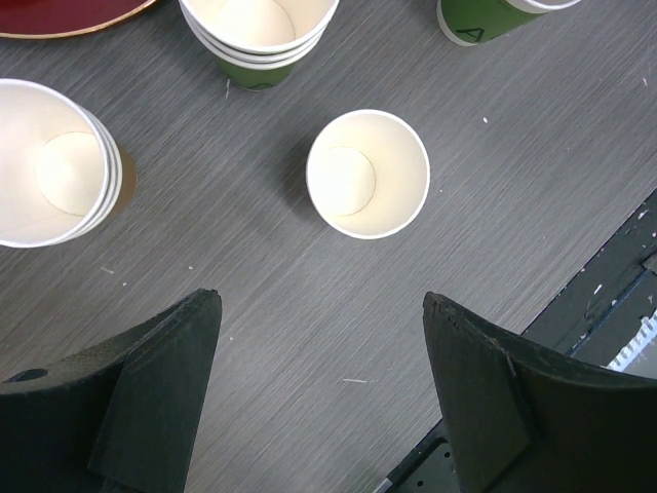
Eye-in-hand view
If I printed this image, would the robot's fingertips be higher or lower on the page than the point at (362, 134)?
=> Lower.
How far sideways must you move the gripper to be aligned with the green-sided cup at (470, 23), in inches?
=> 4.8 inches to the right.
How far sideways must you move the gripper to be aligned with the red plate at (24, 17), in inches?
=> 8.7 inches to the left.
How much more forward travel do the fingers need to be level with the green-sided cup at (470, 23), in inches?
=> 10.7 inches.
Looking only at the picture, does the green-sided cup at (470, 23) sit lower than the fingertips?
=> No.
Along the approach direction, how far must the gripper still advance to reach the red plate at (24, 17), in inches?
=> 9.5 inches.
